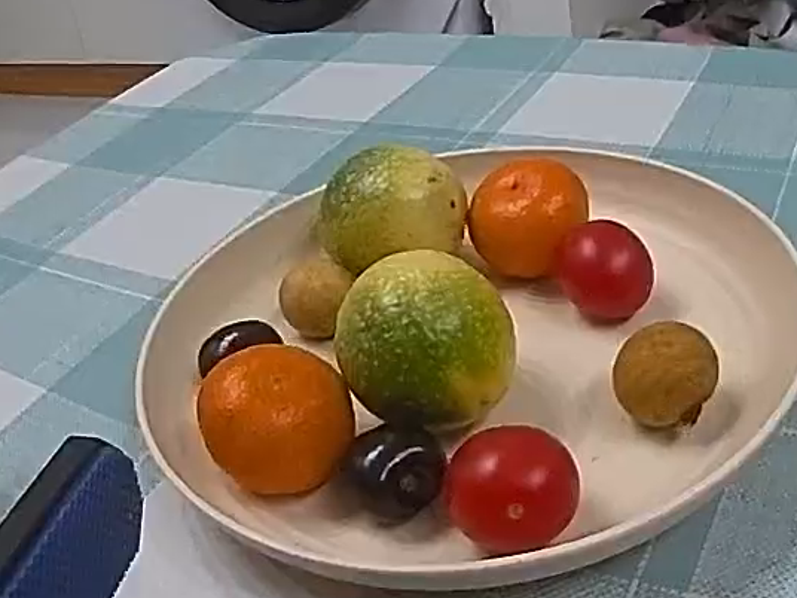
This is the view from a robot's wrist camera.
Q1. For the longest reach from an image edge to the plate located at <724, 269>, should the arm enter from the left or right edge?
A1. left

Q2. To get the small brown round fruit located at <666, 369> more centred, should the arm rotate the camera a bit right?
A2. yes

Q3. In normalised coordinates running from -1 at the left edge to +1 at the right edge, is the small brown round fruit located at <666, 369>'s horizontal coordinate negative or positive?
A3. positive

